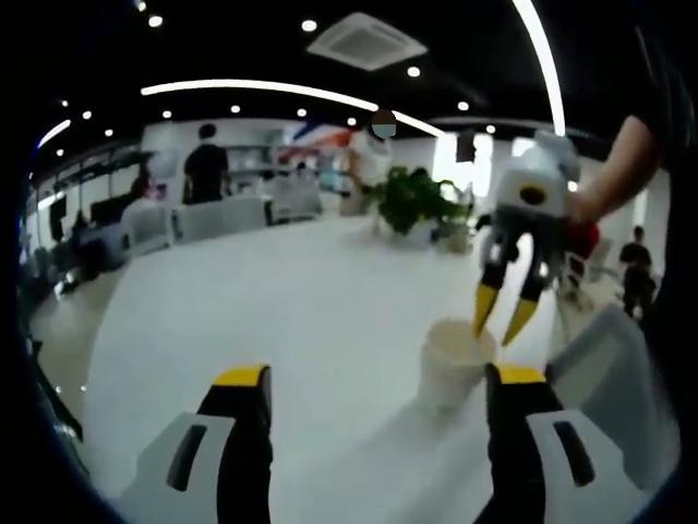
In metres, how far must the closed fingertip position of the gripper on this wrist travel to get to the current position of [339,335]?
0.265

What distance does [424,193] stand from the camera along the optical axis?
0.776 meters

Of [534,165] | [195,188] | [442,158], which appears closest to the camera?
[534,165]

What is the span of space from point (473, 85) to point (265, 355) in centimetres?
437.5

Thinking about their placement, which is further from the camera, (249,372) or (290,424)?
(290,424)

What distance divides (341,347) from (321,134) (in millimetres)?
5697

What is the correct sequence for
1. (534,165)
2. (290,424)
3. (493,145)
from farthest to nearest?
1. (493,145)
2. (290,424)
3. (534,165)

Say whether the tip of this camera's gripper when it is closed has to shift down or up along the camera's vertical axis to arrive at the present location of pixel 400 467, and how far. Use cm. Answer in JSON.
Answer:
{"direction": "down", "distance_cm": 15.1}

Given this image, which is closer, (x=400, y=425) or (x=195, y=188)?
(x=400, y=425)

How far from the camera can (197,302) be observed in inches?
16.09

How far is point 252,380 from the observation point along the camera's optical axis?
8.4 cm

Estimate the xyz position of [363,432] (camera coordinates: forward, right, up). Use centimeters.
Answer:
(21.1, -1.1, -18.3)

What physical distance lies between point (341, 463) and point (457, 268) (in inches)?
25.78

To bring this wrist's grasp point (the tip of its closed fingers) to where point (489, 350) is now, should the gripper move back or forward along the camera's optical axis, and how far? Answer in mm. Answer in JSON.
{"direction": "forward", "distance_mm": 83}

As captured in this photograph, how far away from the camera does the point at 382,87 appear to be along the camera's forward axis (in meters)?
3.320

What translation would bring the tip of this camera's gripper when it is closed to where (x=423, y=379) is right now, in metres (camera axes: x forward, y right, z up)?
(0.092, 0.054, -0.064)

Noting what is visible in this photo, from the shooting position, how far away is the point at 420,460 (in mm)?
177

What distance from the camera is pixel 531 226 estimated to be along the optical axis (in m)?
0.202

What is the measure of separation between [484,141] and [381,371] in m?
5.806

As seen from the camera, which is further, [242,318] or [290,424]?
[242,318]

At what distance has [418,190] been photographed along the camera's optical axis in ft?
2.549

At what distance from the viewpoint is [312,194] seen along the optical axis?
7.878 feet

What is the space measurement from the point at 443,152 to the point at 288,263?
563.8 cm

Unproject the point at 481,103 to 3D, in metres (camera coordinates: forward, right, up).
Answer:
(3.280, 2.083, 3.181)

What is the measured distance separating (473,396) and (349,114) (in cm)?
624.9

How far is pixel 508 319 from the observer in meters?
0.439

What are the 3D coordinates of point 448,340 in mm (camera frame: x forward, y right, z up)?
(230, 80, -76)
